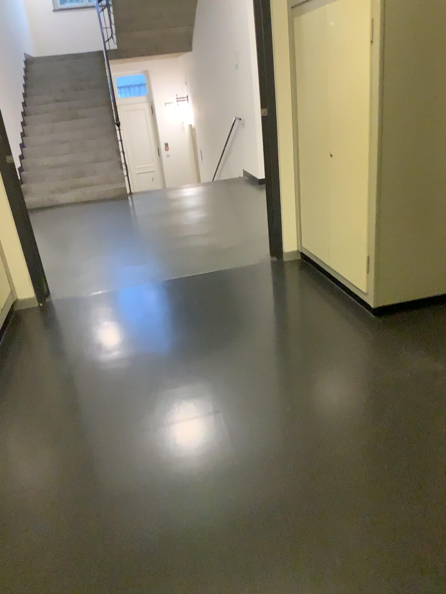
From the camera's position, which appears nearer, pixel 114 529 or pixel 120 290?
pixel 114 529

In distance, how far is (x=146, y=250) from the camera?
491cm

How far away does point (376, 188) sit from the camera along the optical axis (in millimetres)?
2701

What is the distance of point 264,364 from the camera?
273cm

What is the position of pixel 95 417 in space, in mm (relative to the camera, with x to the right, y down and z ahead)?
(-628, 631, 2443)

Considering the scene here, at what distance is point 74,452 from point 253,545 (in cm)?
96

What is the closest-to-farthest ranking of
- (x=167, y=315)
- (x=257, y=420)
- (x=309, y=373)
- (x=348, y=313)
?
(x=257, y=420)
(x=309, y=373)
(x=348, y=313)
(x=167, y=315)

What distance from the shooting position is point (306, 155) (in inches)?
141

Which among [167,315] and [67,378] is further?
[167,315]

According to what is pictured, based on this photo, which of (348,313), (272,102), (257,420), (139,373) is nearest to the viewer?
(257,420)

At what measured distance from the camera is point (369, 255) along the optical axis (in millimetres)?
2863

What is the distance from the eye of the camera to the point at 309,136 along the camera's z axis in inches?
137

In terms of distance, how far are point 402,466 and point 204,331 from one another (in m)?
1.54

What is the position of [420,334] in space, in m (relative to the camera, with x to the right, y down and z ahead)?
(1.14, 0.25, 2.84)

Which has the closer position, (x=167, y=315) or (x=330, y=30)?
(x=330, y=30)

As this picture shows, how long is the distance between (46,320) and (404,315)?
2.47 meters

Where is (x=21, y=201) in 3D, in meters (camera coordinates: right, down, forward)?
(-1.52, -0.67, 3.71)

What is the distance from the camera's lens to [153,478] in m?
2.02

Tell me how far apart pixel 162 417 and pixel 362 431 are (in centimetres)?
93

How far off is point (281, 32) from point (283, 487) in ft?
10.2

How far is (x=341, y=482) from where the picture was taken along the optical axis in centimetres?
189

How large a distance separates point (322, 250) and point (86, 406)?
6.66 feet

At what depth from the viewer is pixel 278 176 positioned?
394 centimetres
